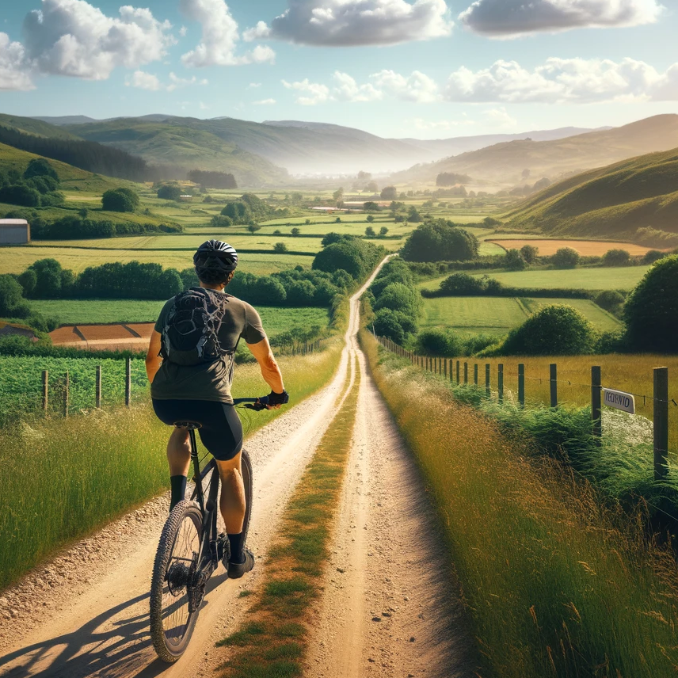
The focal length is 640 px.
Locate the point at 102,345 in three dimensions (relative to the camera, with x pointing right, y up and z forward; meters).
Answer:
(-21.95, -0.63, 59.52)

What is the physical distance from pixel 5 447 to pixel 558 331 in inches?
2317

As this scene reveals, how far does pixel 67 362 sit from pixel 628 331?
48825 millimetres

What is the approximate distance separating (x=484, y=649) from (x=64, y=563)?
4.05 m

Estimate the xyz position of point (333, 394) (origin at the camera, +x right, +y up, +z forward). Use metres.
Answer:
(-0.24, -2.54, 29.54)

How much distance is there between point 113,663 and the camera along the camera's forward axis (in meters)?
4.44

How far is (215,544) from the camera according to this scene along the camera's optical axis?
17.0 ft

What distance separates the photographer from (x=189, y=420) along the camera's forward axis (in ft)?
14.8

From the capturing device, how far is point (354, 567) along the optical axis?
6.42 metres

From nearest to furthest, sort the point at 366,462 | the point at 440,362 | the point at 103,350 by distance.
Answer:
the point at 366,462 → the point at 440,362 → the point at 103,350

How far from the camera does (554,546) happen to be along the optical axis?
5.12 meters

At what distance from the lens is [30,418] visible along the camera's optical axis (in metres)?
10.2

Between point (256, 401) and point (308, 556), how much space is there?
209cm

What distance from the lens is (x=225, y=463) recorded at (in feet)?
16.3

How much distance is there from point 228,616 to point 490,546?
7.50 feet

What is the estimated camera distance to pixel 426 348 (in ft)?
242

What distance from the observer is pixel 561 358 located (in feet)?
156

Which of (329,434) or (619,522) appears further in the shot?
(329,434)

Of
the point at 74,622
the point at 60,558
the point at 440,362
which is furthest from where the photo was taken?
the point at 440,362

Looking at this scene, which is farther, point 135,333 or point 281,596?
point 135,333

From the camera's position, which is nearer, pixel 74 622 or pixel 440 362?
pixel 74 622

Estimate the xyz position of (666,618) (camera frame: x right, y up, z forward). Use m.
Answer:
(1.98, -1.69, 3.90)

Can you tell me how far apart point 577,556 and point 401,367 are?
98.5 ft
